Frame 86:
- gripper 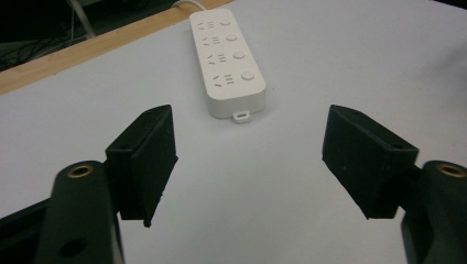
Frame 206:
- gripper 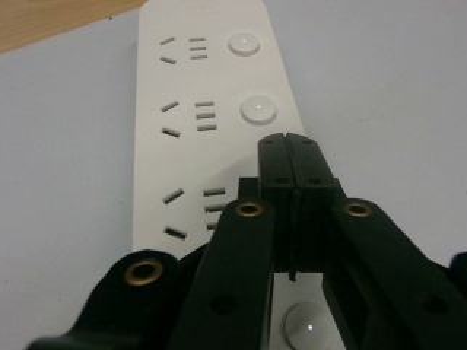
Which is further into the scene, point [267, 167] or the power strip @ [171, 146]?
The power strip @ [171, 146]
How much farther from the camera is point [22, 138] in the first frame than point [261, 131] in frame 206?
15.0cm
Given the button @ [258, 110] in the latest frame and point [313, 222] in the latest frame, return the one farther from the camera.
The button @ [258, 110] in the latest frame
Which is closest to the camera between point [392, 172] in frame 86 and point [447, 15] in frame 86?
Point [392, 172] in frame 86
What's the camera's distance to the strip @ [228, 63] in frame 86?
Around 29.5cm
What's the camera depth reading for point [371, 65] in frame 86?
Around 33.4cm
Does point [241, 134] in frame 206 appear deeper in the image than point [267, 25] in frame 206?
No
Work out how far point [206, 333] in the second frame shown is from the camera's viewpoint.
Around 4.7cm
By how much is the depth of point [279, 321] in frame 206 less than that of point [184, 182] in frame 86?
14.6cm
